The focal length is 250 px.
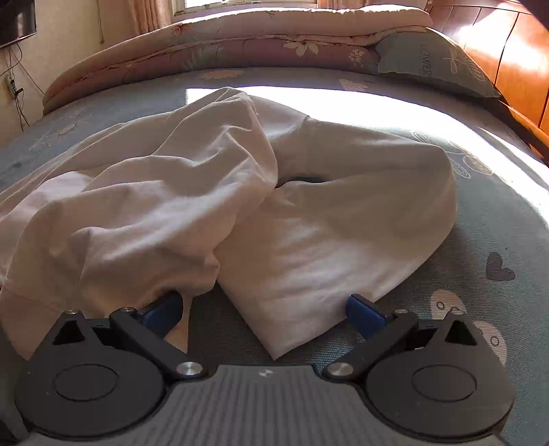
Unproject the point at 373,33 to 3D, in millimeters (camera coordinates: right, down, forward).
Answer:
(373, -700, 615)

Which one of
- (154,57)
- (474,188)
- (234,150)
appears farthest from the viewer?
(154,57)

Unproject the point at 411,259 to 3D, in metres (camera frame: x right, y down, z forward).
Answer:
(0.112, 0.017, 0.173)

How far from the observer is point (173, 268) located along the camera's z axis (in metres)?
0.135

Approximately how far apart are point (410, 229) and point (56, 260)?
27.2 centimetres

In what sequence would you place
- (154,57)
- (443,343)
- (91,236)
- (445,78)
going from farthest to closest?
1. (154,57)
2. (445,78)
3. (91,236)
4. (443,343)

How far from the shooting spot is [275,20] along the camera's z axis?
633 millimetres

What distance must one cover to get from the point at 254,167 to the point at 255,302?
90 millimetres

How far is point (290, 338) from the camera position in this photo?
0.137 meters

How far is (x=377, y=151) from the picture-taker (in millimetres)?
202

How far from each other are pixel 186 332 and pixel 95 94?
46.54 inches

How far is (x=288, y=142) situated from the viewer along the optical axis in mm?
224

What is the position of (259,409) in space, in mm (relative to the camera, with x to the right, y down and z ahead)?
(-1, 37, 46)

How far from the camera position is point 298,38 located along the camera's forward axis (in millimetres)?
682

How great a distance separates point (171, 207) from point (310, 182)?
0.416 ft

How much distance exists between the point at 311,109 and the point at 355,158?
0.765 ft

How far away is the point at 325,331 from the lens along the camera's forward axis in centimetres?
14.2

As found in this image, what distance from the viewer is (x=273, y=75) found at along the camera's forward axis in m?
0.605

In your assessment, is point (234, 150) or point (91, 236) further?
point (234, 150)

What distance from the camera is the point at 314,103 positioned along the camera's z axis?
41.7cm

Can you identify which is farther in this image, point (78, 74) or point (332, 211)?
point (78, 74)

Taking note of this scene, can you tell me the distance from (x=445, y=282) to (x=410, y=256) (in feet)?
0.122
